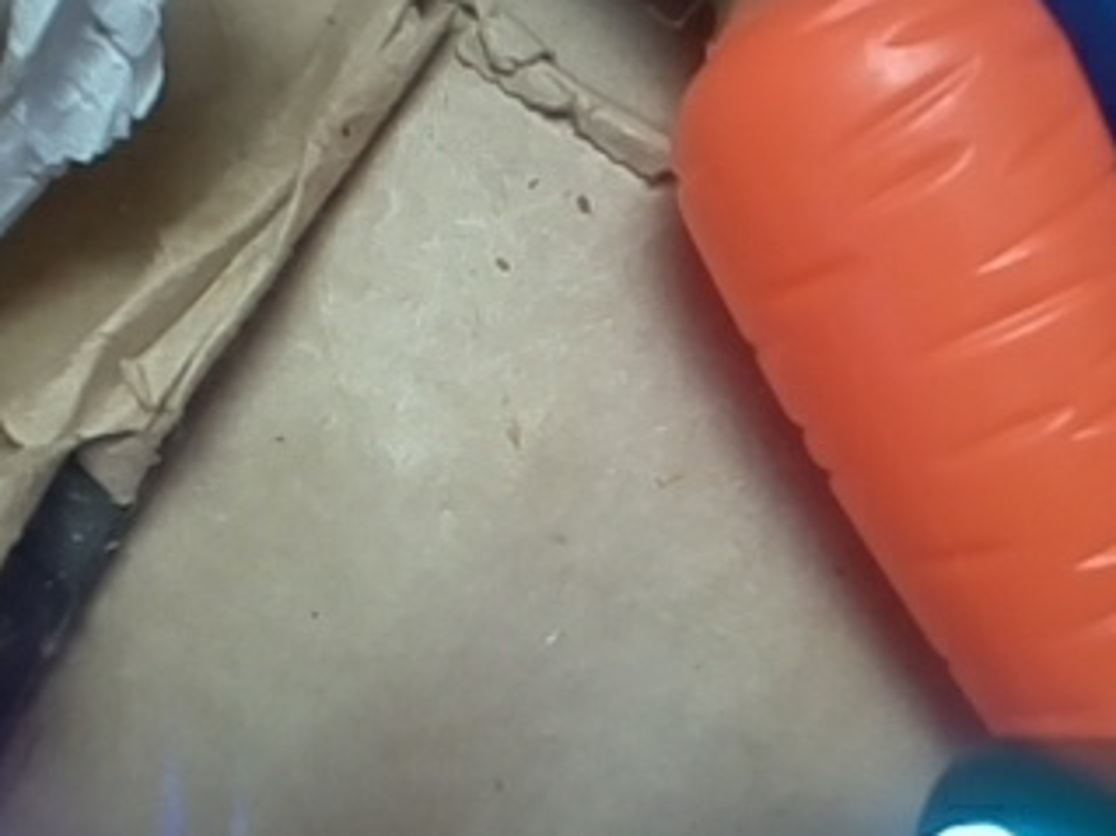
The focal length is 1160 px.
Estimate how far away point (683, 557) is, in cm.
9.6
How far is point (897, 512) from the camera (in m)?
0.082
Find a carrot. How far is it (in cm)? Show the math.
Position in the image: (907, 204)
Edges: (703, 257), (1094, 104)
Apparent size = sqrt((1094 - 703)**2 + (257 - 104)**2) = 420 px
Actual size ~ 2.8 cm
Depth = focal length * actual size / apparent size = 1160 * 2.8 / 420 = 7.7 cm
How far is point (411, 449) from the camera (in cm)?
9.9
